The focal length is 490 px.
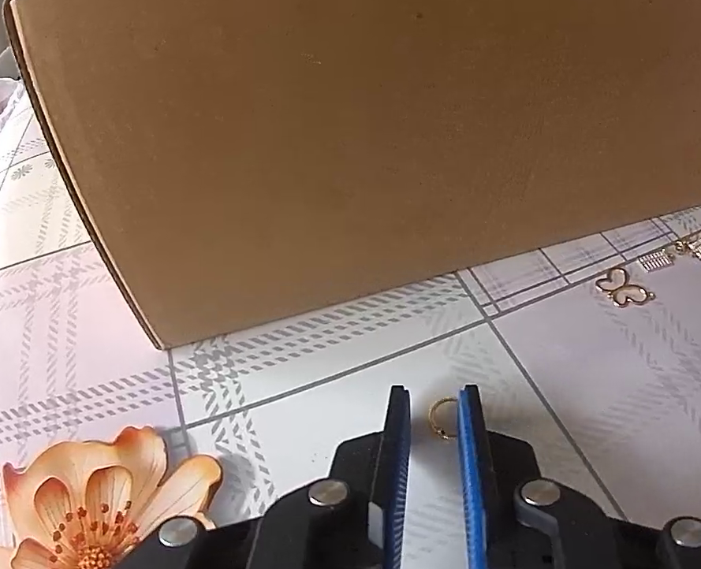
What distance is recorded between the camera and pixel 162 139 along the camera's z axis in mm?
97

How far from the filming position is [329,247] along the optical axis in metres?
0.137

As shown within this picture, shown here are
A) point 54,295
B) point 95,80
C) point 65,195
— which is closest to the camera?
point 95,80

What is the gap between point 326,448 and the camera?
0.127m

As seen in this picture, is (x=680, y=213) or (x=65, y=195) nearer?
(x=680, y=213)

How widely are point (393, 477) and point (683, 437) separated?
9.6 centimetres

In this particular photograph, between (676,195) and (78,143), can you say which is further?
(676,195)

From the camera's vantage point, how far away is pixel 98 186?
0.101 meters

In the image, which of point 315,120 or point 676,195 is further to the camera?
point 676,195

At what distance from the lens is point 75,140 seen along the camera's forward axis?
90mm

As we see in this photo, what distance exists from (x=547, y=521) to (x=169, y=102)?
10.6 cm

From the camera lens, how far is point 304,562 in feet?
0.206

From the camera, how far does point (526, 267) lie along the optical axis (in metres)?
0.164

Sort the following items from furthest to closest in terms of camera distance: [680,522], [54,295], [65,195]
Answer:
[65,195], [54,295], [680,522]

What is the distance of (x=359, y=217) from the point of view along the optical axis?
0.430 ft

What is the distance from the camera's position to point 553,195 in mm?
146

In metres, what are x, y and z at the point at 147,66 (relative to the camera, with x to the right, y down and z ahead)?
(-0.042, -0.042, 0.084)

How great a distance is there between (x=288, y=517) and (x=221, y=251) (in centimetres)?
7.5

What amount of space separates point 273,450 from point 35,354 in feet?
0.324

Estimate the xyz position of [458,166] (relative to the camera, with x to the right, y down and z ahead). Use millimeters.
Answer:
(29, -32, 126)

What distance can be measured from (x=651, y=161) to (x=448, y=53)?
100 millimetres

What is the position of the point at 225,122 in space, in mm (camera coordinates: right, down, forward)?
(-28, -35, 99)

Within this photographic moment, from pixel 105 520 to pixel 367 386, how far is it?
8.7 centimetres
